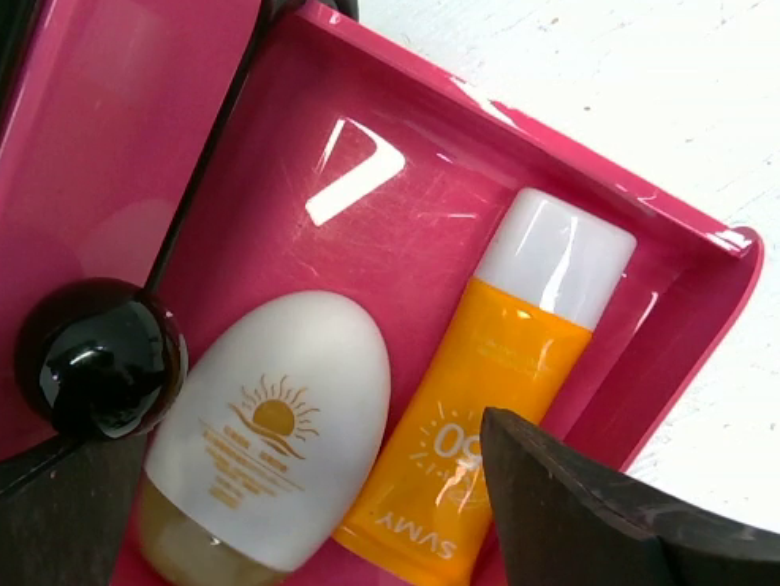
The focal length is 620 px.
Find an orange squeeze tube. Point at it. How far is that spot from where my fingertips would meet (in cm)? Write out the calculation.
Where the fingertips would meet: at (309, 421), depth ≈ 14.9 cm
Orange squeeze tube: at (502, 361), depth ≈ 16.2 cm
Ahead = object depth - fingertip depth = 16.2 - 14.9 = 1.3 cm
Right of the fingertips ≈ 5.0 cm
Down from the fingertips ≈ -1.4 cm
Distance = sqrt(ahead^2 + right^2 + down^2) = sqrt(1.3^2 + 5.0^2 + (-1.4)^2) = 5.4 cm
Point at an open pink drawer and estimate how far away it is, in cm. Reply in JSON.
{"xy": [312, 171], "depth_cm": 18.4}
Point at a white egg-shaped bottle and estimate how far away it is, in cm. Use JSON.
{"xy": [272, 425], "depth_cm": 17.5}
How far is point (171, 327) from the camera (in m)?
0.120
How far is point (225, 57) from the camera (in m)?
0.124
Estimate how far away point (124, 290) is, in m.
0.116
